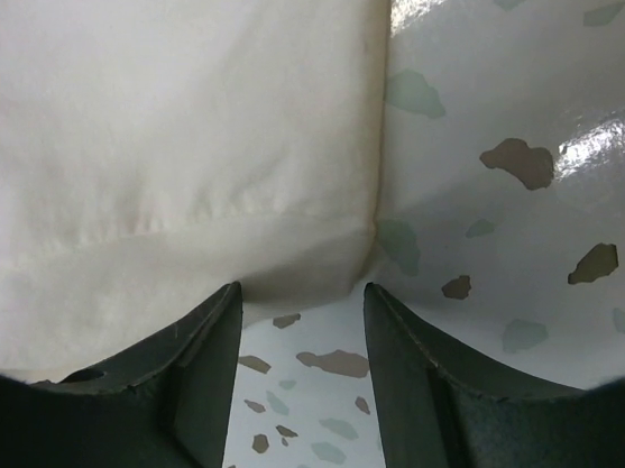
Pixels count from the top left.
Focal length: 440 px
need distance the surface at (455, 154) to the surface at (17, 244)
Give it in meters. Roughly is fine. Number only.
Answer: 0.20
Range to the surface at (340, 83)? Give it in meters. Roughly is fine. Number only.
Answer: 0.13
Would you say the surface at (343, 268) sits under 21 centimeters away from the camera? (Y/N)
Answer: Y
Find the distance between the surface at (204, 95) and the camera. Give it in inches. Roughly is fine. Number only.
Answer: 6
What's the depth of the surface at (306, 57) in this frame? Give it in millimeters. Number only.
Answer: 133
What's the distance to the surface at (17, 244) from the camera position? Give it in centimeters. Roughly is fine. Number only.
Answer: 21
